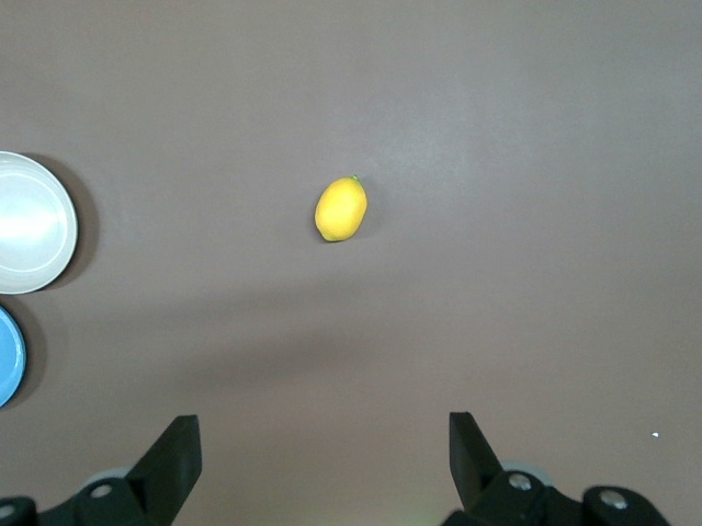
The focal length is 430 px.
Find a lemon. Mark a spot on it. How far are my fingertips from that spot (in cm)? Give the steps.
Where the fingertips would meet: pixel (325, 419), depth ~ 16.4 cm
Lemon: pixel (342, 205), depth ~ 54.0 cm
Forward = object depth - fingertip depth = 54.0 - 16.4 = 37.6 cm
Right of the fingertips ~ -0.3 cm
Down from the fingertips ~ -13.5 cm
Distance = sqrt(forward**2 + right**2 + down**2) = sqrt(37.6**2 + (-0.3)**2 + (-13.5)**2) = 40.0 cm
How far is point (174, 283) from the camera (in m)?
0.61
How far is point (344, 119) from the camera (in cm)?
57.6
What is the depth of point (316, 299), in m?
0.61
